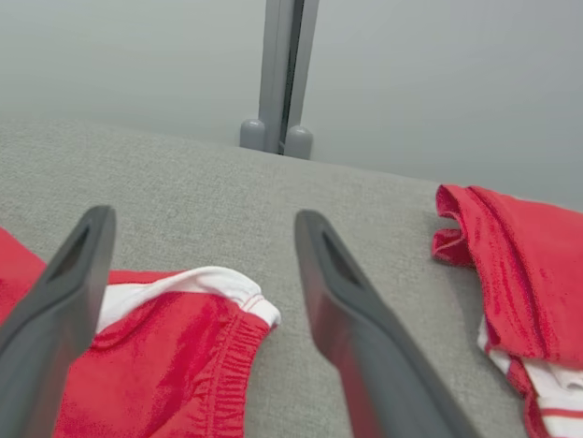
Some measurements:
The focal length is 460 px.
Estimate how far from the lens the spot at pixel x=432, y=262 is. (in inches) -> 12.2 inches.
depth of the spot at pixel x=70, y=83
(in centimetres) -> 70.2 centimetres.
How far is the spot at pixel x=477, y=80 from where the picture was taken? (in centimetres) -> 59.9 centimetres.
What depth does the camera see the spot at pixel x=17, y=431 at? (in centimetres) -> 5.6 centimetres.
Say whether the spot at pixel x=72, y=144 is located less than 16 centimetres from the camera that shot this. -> No.
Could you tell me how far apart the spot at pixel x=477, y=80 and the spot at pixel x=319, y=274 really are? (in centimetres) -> 58.4 centimetres.
